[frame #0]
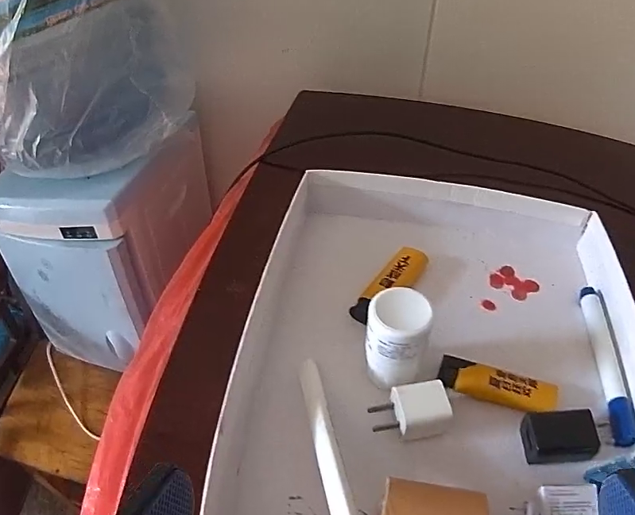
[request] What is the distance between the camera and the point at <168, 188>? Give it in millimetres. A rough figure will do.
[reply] The range from the camera to the point at <168, 188> is 646 mm.
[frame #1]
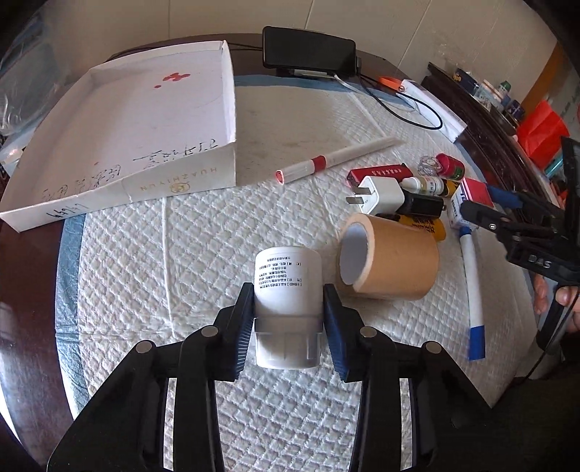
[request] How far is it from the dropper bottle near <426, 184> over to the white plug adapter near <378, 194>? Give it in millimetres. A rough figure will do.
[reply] The direct distance between the dropper bottle near <426, 184> and the white plug adapter near <378, 194> works out to 81 mm.
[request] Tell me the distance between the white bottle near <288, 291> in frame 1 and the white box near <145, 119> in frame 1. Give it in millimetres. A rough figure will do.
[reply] The white bottle near <288, 291> in frame 1 and the white box near <145, 119> in frame 1 sit about 228 mm from each other.
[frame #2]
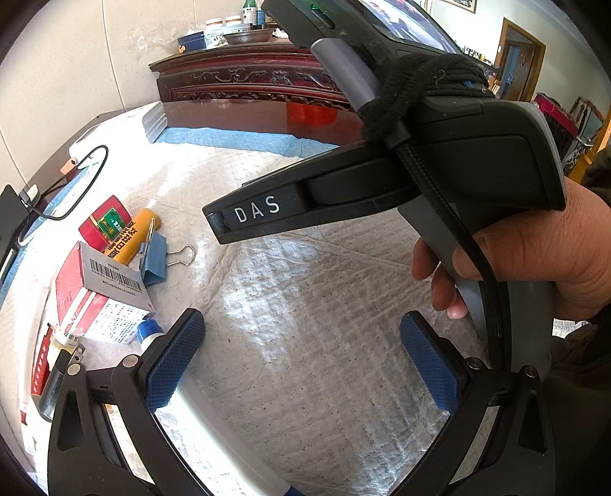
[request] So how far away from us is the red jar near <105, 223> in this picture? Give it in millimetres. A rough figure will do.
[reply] The depth of the red jar near <105, 223> is 122 mm.
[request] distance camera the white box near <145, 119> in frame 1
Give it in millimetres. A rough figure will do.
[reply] The z-distance from the camera to the white box near <145, 119> in frame 1 is 179 mm.
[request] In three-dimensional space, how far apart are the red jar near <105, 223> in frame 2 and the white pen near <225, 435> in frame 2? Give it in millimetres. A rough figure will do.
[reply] The 3D distance between the red jar near <105, 223> in frame 2 and the white pen near <225, 435> in frame 2 comes to 152 mm.
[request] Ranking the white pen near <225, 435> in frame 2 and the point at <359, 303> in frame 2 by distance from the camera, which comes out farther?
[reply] Comparing how far the white pen near <225, 435> in frame 2 and the point at <359, 303> in frame 2 are from the camera, the farther is the point at <359, 303> in frame 2.
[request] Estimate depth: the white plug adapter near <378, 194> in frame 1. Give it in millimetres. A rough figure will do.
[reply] The camera sees the white plug adapter near <378, 194> in frame 1 at a depth of 151 mm.
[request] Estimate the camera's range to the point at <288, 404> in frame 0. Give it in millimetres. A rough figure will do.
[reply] Relative to the camera, the point at <288, 404> in frame 0 sits at a depth of 280 mm.
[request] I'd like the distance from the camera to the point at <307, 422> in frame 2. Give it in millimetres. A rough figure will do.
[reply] From where the picture was taken, the point at <307, 422> in frame 2 is about 82 mm away.
